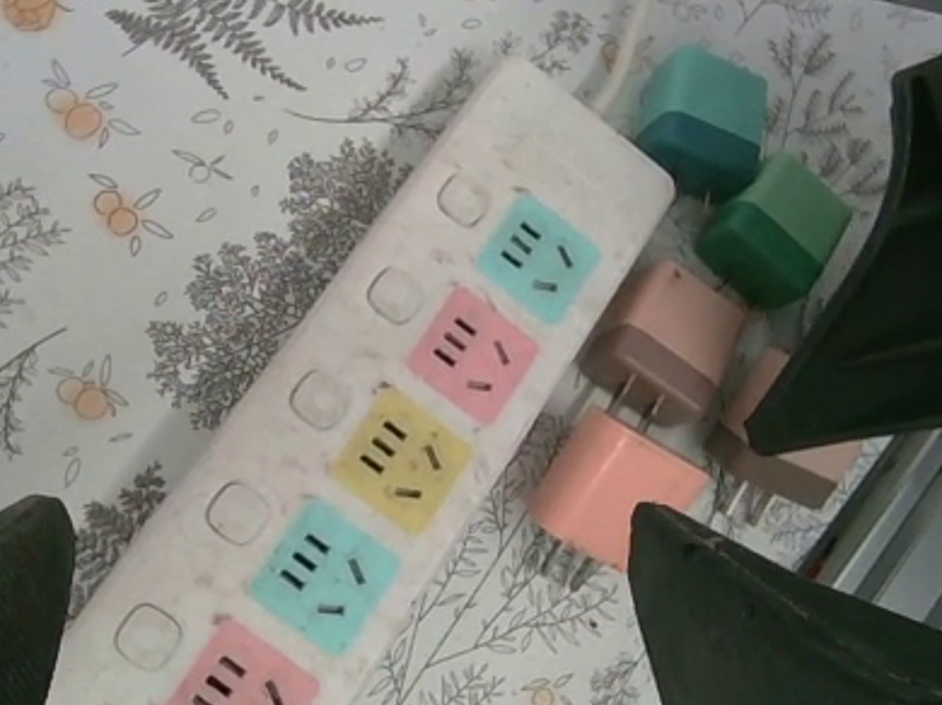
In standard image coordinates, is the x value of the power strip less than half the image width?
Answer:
Yes.
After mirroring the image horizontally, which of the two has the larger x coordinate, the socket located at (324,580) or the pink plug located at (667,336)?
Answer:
The socket.
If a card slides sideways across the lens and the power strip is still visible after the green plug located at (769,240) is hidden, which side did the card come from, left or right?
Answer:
Right.
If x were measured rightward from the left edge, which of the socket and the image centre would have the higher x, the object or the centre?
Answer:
The centre.
